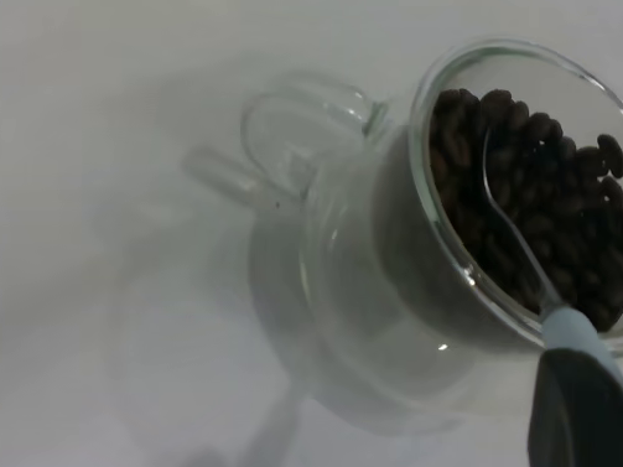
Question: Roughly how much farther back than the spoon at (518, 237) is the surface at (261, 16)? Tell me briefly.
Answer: I'd say 3.4 in.

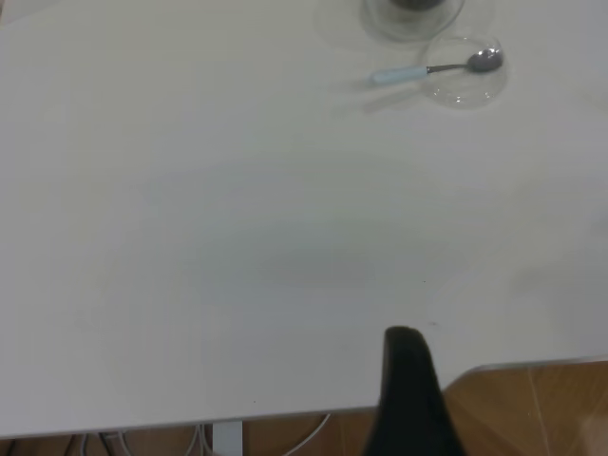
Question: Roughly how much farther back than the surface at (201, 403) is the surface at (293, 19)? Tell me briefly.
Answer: I'd say 6.3 in.

